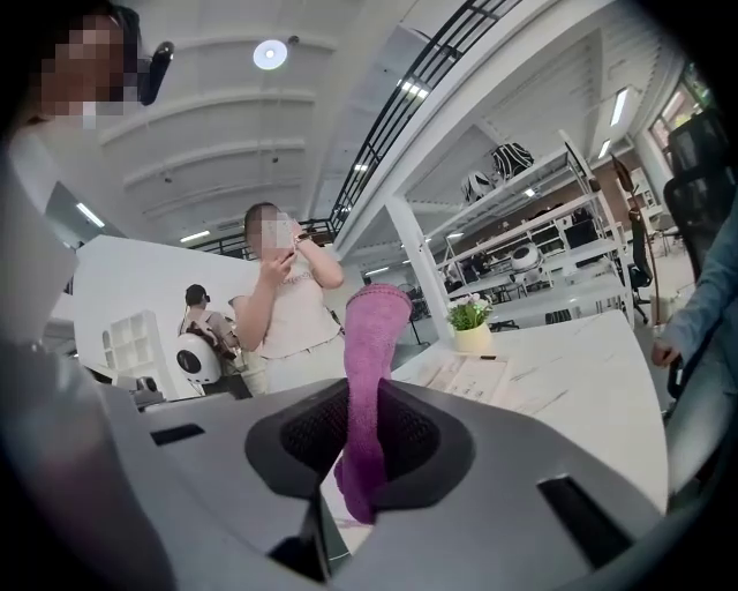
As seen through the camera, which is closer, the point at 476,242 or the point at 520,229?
the point at 520,229

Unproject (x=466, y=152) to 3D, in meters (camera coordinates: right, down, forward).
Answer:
(1.518, -2.156, 2.030)

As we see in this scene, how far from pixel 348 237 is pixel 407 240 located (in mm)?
1882

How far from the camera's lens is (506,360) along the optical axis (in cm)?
27.5

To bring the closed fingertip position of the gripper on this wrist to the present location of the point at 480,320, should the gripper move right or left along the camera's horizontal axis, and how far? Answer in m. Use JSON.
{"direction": "right", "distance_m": 0.380}

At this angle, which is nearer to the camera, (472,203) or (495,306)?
(472,203)

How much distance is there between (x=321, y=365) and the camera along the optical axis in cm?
53.3

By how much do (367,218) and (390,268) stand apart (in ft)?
11.779

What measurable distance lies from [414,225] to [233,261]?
105.47 inches

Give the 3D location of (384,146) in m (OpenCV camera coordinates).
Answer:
(0.288, -2.505, 2.438)

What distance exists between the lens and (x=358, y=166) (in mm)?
3185

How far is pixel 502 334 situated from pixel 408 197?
322.3 cm

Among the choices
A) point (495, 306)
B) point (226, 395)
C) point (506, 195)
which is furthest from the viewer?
point (495, 306)

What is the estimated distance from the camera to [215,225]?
5302mm

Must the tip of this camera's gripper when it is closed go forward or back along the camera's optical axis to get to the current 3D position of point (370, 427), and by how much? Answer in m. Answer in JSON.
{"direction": "back", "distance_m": 0.021}

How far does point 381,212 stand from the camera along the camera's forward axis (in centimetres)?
280.6

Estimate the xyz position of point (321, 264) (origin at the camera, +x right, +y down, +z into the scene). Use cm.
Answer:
(-17.2, -10.4, 62.5)

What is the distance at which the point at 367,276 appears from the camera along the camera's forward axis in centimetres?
617.2

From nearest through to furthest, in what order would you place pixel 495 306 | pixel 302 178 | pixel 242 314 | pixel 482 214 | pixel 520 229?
pixel 242 314 → pixel 520 229 → pixel 482 214 → pixel 495 306 → pixel 302 178

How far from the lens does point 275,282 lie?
50.2 centimetres

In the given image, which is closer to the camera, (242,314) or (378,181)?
(242,314)

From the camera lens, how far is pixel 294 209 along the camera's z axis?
6660 millimetres

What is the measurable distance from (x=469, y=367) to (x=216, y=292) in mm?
2746

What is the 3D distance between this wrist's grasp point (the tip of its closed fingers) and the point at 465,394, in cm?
28.7

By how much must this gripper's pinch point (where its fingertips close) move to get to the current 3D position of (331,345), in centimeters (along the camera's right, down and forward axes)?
(-12.0, 13.1, 48.2)

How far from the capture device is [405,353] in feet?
10.574

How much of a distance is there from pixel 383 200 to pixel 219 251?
419.4 cm
